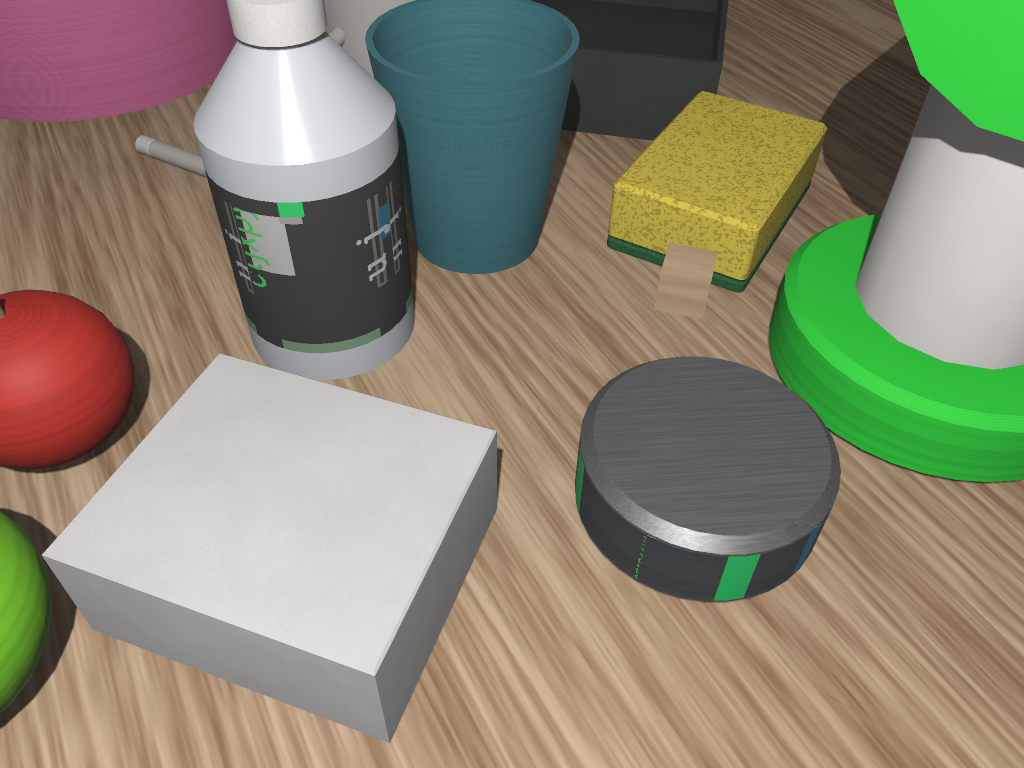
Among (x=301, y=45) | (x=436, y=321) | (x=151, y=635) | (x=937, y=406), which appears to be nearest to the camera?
(x=151, y=635)

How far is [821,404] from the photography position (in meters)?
0.322

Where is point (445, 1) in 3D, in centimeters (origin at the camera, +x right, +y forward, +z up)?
(-2.9, 37.2, 16.7)

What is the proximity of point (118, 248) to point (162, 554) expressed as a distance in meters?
0.221

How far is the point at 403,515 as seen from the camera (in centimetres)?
24.5

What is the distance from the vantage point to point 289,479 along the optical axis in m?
0.254

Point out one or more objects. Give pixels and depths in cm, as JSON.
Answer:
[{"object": "box", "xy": [287, 539], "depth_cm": 23.9}, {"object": "bottle", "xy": [308, 193], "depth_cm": 28.3}]

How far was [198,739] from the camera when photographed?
24.3 cm

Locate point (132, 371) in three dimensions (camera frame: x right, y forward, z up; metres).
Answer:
(-0.138, 0.309, 0.005)

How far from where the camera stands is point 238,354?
13.94 inches

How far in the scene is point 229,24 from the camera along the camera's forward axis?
523 mm

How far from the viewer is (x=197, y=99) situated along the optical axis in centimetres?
50.7

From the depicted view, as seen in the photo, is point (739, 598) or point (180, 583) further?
point (739, 598)

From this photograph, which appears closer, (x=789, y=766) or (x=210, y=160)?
(x=789, y=766)

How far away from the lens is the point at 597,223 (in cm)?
42.3

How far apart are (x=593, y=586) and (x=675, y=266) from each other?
0.496 ft

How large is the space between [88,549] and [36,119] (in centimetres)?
35.3

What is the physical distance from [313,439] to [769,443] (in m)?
0.146
